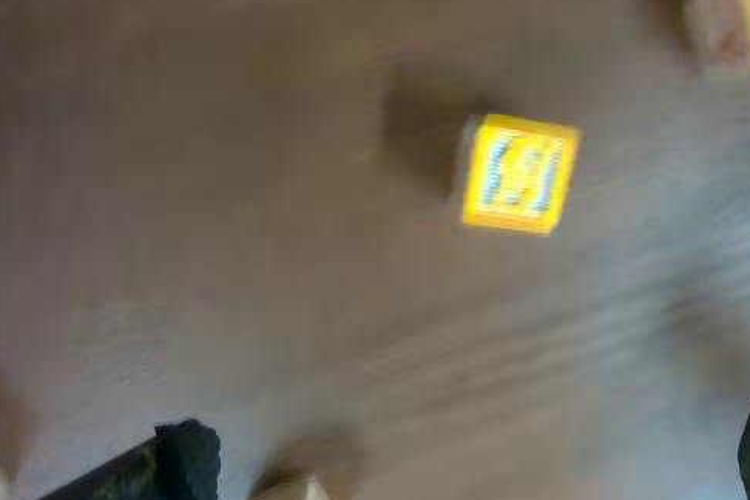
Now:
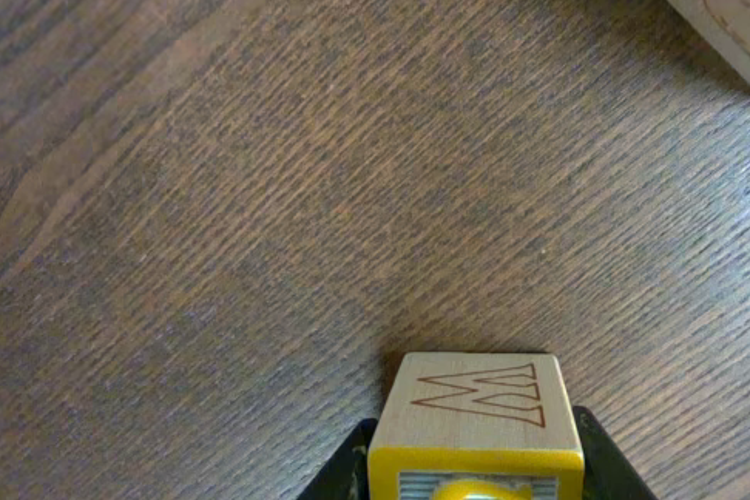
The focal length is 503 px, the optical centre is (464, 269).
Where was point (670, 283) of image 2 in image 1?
[642, 137]
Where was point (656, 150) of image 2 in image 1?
[661, 68]
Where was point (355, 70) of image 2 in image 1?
out of view
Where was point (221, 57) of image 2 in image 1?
out of view
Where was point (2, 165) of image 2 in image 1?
out of view
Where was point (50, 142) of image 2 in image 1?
out of view
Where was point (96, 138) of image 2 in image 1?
out of view
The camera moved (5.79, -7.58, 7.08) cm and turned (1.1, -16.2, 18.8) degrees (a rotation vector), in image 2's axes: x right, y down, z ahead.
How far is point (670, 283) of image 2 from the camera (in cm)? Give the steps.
In image 1: (642, 137)
Lens distortion: small
With the camera's turn undone = (642, 137) rotated by (-1.1, 16.2, -18.8) degrees = (758, 47)
Shift in y = 47 − 283 = -236 px
Pixels from centre = 47 − 269 = -222 px
Depth = (focal length × move down − pixels from centre × move ahead) / shift = (503 × (-7.58) − (-222) × 7.08) / (-236) = (-3812.74 − (-1571.76)) / (-236) = -2240.98 / (-236) = 9.5 cm
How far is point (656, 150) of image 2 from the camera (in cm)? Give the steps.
In image 1: (661, 68)
Lens distortion: small
With the camera's turn undone = (661, 68) rotated by (-1.1, 16.2, -18.8) degrees = (754, -34)
Shift in y = -34 − 150 = -184 px
Pixels from centre = -34 − 269 = -303 px
Depth = (focal length × move down − pixels from centre × move ahead) / shift = (503 × (-7.58) − (-303) × 7.08) / (-184) = (-3812.74 − (-2145.24)) / (-184) = -1667.5 / (-184) = 9.1 cm
